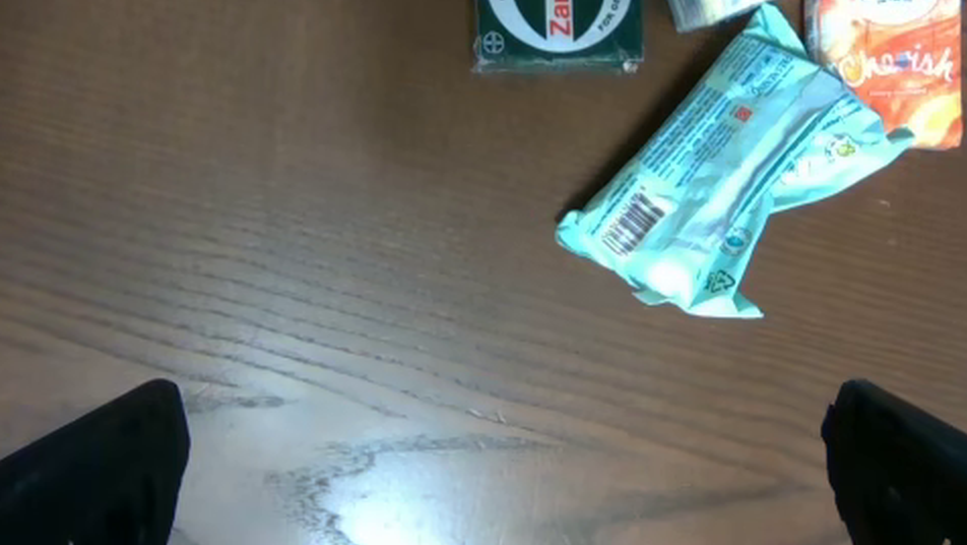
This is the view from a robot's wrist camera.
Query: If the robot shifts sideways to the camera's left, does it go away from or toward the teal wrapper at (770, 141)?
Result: Away from
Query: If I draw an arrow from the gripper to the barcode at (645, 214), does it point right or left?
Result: Right
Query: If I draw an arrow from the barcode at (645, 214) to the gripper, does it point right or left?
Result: Left
